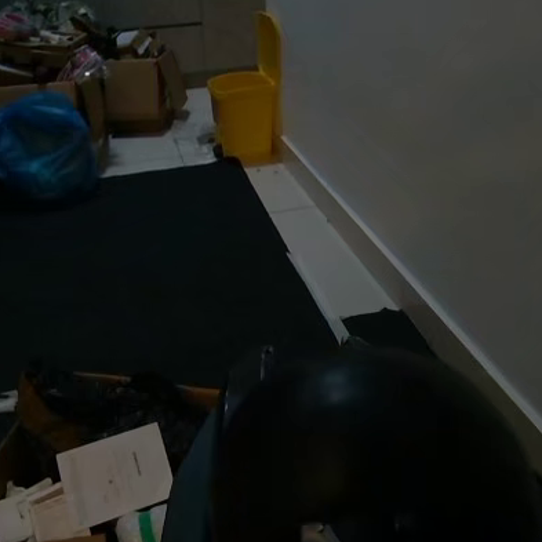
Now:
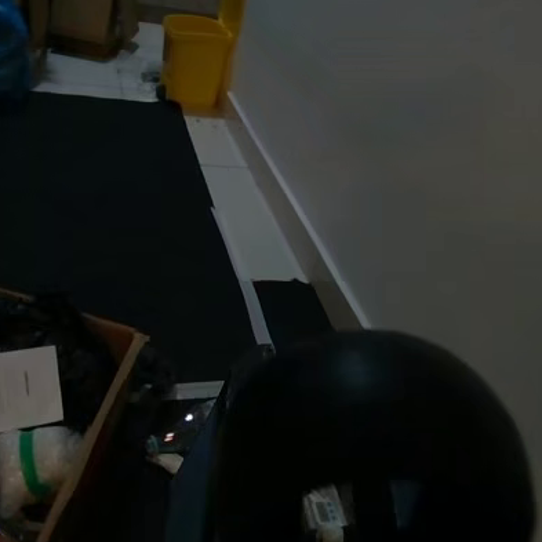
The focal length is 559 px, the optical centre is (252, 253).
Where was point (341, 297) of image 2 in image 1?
[435, 318]
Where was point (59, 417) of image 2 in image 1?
[169, 492]
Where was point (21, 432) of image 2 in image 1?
[139, 513]
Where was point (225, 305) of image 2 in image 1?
[318, 348]
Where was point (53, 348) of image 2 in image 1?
[155, 424]
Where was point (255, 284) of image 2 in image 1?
[345, 321]
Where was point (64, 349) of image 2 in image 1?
[165, 424]
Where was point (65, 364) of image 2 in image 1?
[169, 439]
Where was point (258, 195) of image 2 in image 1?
[330, 230]
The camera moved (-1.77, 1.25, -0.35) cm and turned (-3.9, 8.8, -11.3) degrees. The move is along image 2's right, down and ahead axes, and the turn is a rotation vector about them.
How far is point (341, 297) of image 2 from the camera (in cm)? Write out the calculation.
Same point in image 1: (435, 318)
Lens distortion: small
Without the rotation = (435, 318) rotated by (3.9, -8.8, 11.3) degrees = (332, 303)
Disparity in x = 332 - 341 = -9 px, too small to triangulate
Estimated depth ≈ 106.1 cm
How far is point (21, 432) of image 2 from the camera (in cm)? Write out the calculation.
Same point in image 1: (139, 513)
Lens distortion: small
Without the rotation = (139, 513) rotated by (3.9, -8.8, 11.3) degrees = (4, 444)
Disparity in x = 4 - 21 = -17 px
Pixels from centre = 4 - 252 = -248 px
Depth = (focal length × move right - pixels from centre × move ahead) / disparity = (559 × (-1.77) - (-248) × (-0.35)) / (-17) = (-989.43 - 86.8) / (-17) = -1076.23 / (-17) = 63.3 cm
